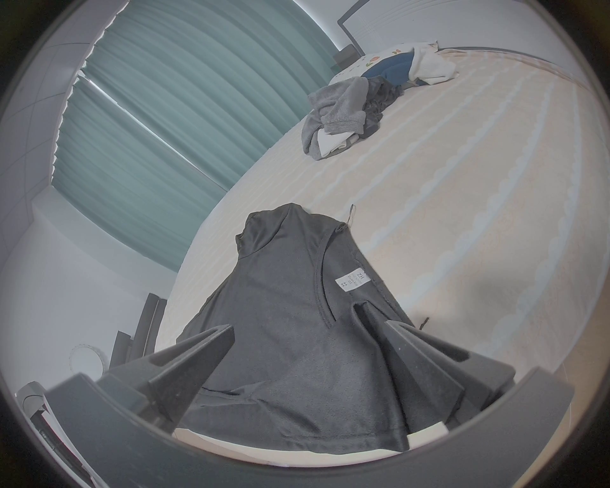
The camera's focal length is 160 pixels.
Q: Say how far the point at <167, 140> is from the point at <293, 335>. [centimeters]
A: I'd say 190cm.
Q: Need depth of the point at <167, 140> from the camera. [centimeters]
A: The depth is 110cm.
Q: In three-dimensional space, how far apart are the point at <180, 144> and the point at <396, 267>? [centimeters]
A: About 188cm, straight-line.
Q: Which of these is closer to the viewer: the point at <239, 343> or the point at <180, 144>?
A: That's the point at <239, 343>.
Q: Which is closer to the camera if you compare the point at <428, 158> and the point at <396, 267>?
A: The point at <396, 267> sits closer.
